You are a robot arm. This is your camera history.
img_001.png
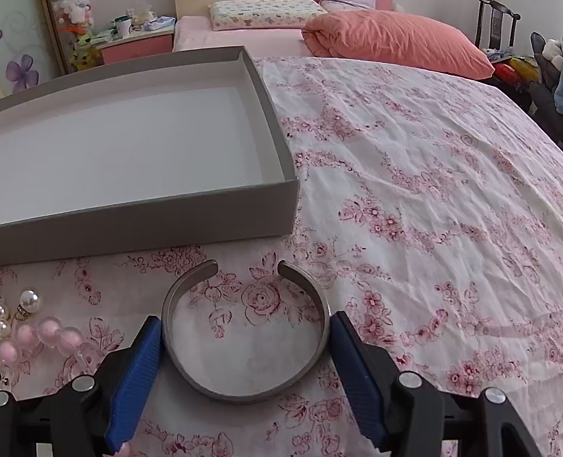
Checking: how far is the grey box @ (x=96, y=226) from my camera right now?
approximately 12 cm
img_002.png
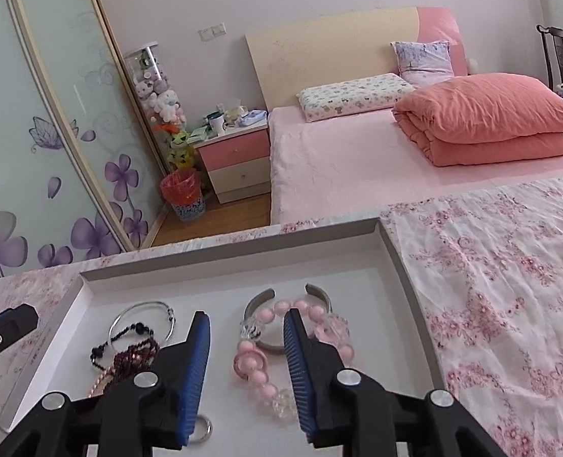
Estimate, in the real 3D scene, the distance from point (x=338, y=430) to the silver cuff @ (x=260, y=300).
approximately 19 cm
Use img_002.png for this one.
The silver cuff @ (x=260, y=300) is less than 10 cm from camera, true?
nope
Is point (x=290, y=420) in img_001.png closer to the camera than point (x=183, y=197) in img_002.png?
yep
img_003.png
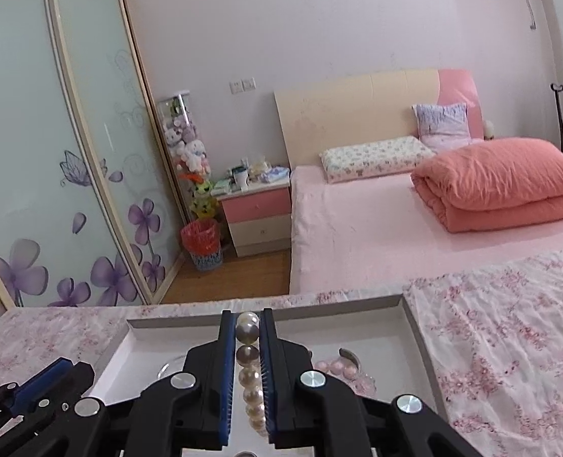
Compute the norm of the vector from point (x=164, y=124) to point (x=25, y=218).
approximately 125 cm
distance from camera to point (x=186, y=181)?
approximately 214 cm
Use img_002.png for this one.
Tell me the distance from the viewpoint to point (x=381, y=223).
approximately 25 cm
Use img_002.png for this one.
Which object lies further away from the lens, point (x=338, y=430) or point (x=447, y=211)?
point (x=447, y=211)
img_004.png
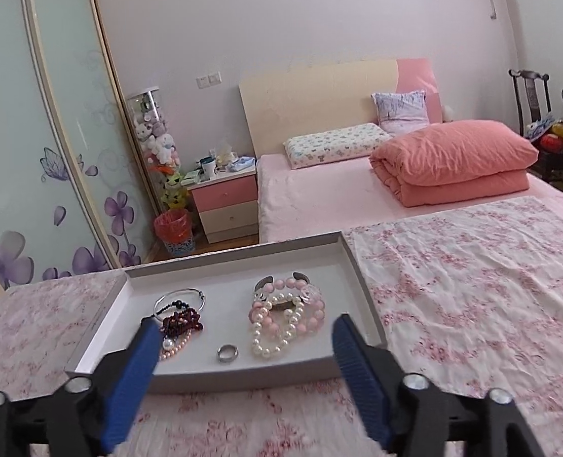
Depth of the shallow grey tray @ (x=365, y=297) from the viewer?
approximately 31 cm
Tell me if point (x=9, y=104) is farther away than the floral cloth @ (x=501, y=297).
yep
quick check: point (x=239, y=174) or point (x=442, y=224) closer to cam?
point (x=442, y=224)
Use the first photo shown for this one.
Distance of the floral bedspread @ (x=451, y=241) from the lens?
approximately 16 cm
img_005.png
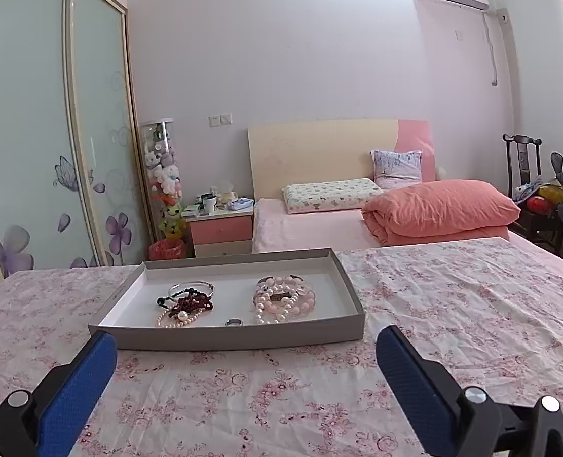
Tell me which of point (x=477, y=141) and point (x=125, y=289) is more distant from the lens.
point (x=477, y=141)
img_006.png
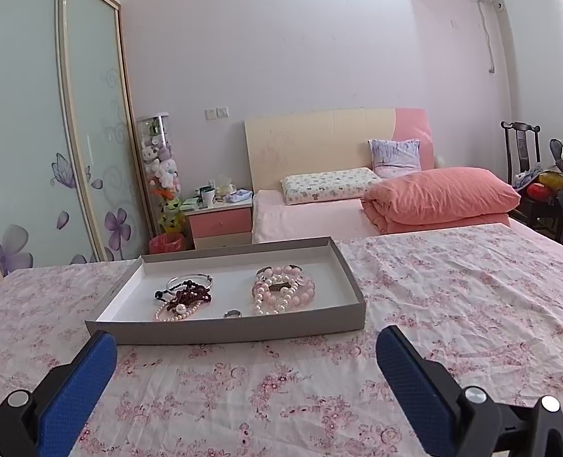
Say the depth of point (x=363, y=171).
approximately 219 cm
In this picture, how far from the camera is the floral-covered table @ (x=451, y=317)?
approximately 31 cm
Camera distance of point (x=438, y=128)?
approximately 236 cm
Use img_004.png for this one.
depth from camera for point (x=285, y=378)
approximately 24 cm
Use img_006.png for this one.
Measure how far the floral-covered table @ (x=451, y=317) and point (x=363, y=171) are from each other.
approximately 198 cm
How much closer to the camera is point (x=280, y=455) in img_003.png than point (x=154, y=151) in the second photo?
194 cm
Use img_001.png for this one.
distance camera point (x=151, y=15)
approximately 150 cm
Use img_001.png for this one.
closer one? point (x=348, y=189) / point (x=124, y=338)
point (x=124, y=338)
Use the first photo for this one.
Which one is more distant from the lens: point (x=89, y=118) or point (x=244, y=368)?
point (x=89, y=118)
